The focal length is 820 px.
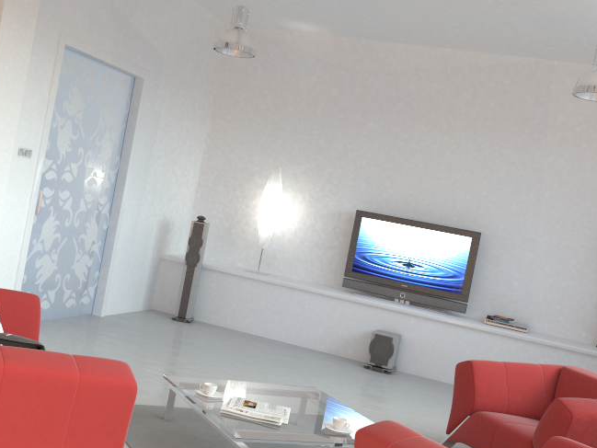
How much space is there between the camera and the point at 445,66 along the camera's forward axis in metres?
9.11

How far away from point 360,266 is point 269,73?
2573mm

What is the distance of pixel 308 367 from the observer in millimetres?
7756

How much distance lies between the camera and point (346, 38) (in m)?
9.45

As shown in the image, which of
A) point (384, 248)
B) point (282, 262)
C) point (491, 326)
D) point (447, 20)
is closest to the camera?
point (447, 20)

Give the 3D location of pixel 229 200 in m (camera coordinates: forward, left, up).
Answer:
(9.80, 0.83, 0.29)

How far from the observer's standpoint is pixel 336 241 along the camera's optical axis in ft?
30.8

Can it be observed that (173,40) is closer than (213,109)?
Yes

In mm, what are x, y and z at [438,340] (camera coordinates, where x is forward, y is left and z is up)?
(8431, -1424, -1193)

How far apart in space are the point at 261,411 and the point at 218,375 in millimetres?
2192

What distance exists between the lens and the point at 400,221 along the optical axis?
8.95 metres

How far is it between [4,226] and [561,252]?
5588mm

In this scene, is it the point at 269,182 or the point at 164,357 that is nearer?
the point at 164,357

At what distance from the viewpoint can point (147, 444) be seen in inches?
179

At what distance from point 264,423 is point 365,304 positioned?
436 cm

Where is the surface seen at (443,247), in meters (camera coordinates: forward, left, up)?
(8.81, -1.55, -0.25)

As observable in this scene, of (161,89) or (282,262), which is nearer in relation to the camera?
(161,89)

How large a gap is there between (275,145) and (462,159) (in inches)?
85.2

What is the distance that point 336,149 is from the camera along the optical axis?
944cm

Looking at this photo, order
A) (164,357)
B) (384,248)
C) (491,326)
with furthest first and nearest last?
(384,248), (491,326), (164,357)

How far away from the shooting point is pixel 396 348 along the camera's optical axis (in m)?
8.29

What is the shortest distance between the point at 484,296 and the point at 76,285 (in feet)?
14.1

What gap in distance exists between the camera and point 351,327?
28.5 ft
